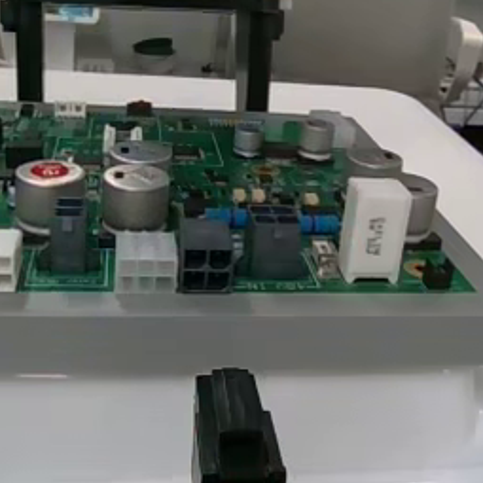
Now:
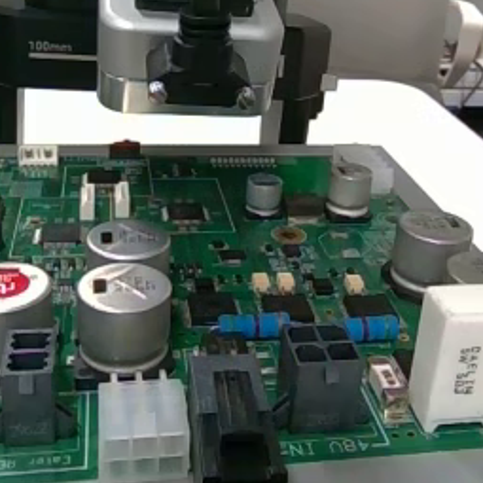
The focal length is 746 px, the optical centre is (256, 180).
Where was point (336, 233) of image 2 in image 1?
[303, 171]
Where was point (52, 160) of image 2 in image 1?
[81, 113]
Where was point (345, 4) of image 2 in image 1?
[350, 20]
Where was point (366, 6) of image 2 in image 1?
[370, 22]
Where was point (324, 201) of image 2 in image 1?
[296, 149]
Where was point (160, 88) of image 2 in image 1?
moved
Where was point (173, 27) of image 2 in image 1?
moved
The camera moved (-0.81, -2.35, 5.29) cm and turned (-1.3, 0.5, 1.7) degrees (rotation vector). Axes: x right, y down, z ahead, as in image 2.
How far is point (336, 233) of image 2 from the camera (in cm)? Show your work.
Same point in image 1: (303, 171)
Lens distortion: small
With the camera's turn undone = (303, 171) rotated by (1.3, -0.5, -1.7) degrees = (296, 153)
Shift in y = 153 - 233 = -80 px
Pixels from centre = 153 - 180 = -27 px
Depth = (focal length * move down - pixels from centre * move ahead) / shift = (746 * (-2.35) - (-27) * 5.29) / (-80) = (-1753.1 - (-142.83)) / (-80) = -1610.27 / (-80) = 20.1 cm
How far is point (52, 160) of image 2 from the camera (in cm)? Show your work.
Same point in image 1: (81, 113)
Lens distortion: small
With the camera's turn undone = (81, 113) rotated by (1.3, -0.5, -1.7) degrees = (72, 101)
Shift in y = 101 - 160 = -59 px
Pixels from centre = 101 - 180 = -79 px
Depth = (focal length * move down - pixels from centre * move ahead) / shift = (746 * (-2.35) - (-79) * 5.29) / (-59) = (-1753.1 - (-417.91)) / (-59) = -1335.19 / (-59) = 22.6 cm
